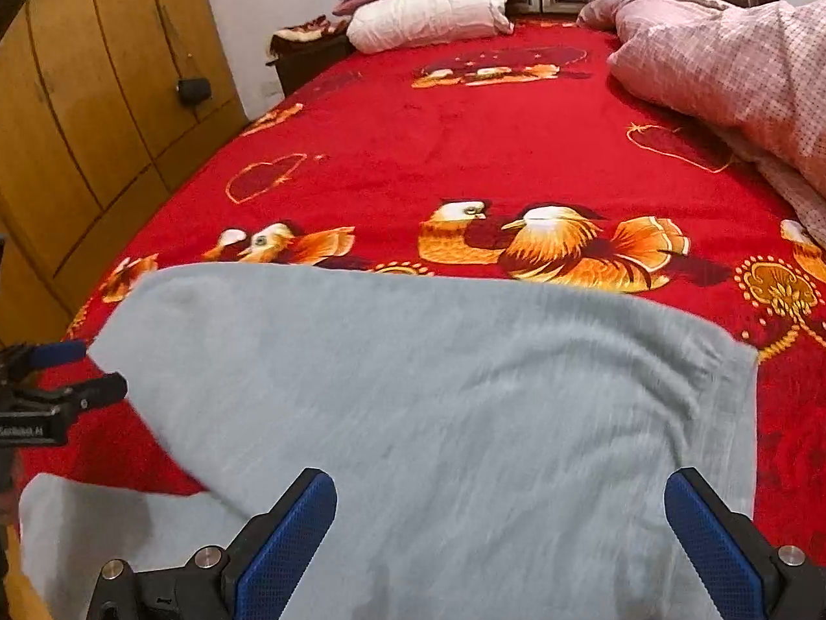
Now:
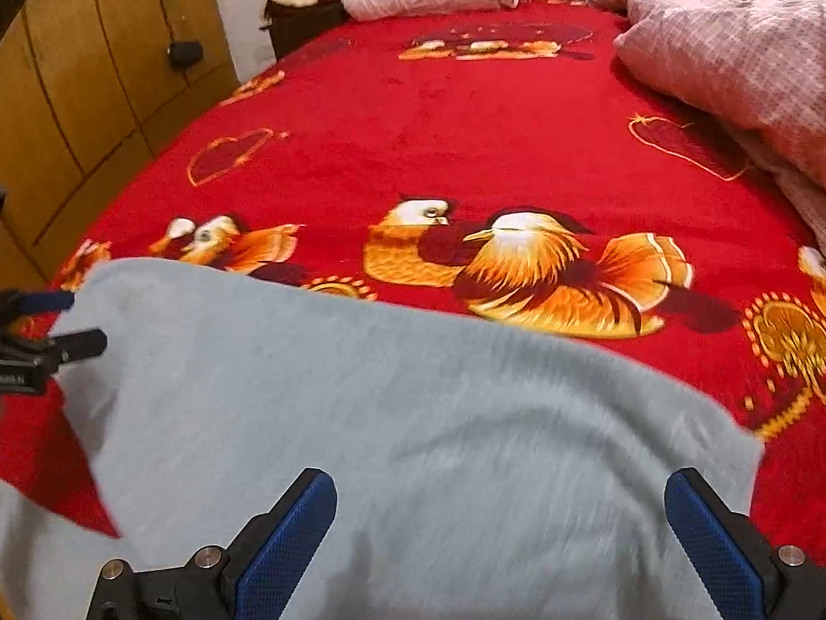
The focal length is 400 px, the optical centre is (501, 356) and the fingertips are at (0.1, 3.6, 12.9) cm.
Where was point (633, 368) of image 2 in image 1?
[648, 305]
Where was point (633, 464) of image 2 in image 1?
[656, 376]
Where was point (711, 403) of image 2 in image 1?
[713, 325]
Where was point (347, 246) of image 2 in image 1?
[400, 240]
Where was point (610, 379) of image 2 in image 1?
[631, 314]
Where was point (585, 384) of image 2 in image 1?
[612, 319]
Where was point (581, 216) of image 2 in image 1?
[596, 207]
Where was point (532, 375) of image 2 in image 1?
[570, 317]
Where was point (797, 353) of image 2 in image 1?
[783, 299]
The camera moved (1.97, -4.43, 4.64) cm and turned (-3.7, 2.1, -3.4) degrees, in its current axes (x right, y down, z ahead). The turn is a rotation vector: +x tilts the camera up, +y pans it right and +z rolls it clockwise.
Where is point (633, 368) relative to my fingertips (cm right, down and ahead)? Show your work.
Match in image 1: (648, 305)
Lens distortion: small
Without the rotation = (648, 305) rotated by (3.7, -2.1, 3.4) degrees = (636, 288)
Disparity in y = 288 - 368 = -80 px
Pixels from centre = 288 - 356 = -68 px
Depth = (focal length · move down - pixels from centre · move ahead) / disparity = (400 · (-4.43) - (-68) · 4.64) / (-80) = (-1772 - (-315.52)) / (-80) = -1456.48 / (-80) = 18.2 cm
Right of the camera ≈ 6.2 cm
Down from the camera ≈ 0.6 cm
From the fingertips = (right, down, depth) - fingertips = (6.2, 0.6, 18.2) - (0.1, 3.6, 12.9) = (6.1, -3.0, 5.3) cm
If I closed now, would that point be between the fingertips? no
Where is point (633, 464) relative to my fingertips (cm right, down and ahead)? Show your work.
Match in image 1: (656, 376)
Lens distortion: small
Without the rotation = (656, 376) rotated by (3.7, -2.1, 3.4) degrees = (638, 359)
Disparity in y = 359 - 464 = -105 px
Pixels from centre = 359 - 356 = 3 px
Depth = (focal length · move down - pixels from centre · move ahead) / disparity = (400 · (-4.43) - 3 · 4.64) / (-105) = (-1772 - 13.92) / (-105) = -1785.92 / (-105) = 17.0 cm
Right of the camera ≈ 6.0 cm
Down from the camera ≈ 4.9 cm
From the fingertips = (right, down, depth) - fingertips = (6.0, 4.9, 17.0) - (0.1, 3.6, 12.9) = (5.9, 1.3, 4.1) cm
If I closed now, would that point be between the fingertips? no
